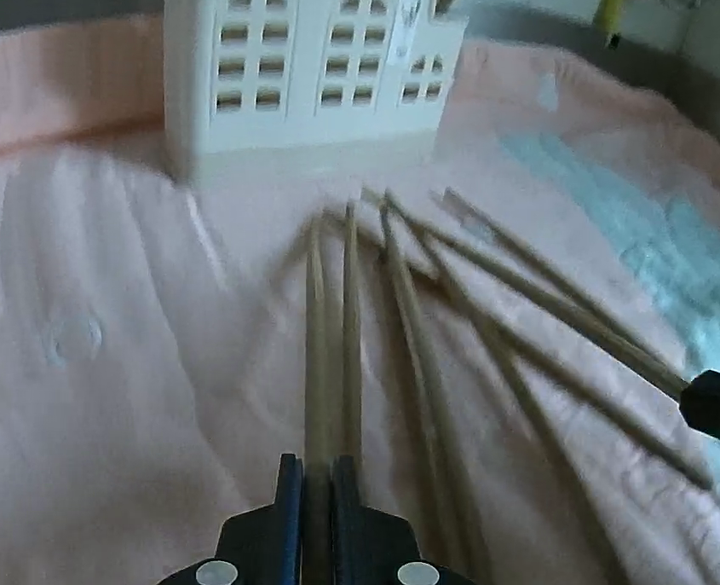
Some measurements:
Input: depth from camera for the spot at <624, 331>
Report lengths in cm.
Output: ~25.9 cm
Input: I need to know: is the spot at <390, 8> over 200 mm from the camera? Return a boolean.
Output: true
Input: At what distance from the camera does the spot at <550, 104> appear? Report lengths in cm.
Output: ~51.2 cm
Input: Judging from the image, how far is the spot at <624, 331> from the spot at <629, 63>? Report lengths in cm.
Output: ~46.3 cm
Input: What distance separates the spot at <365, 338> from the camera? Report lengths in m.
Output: ~0.219 m
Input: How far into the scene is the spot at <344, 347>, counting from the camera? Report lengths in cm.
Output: ~21.1 cm
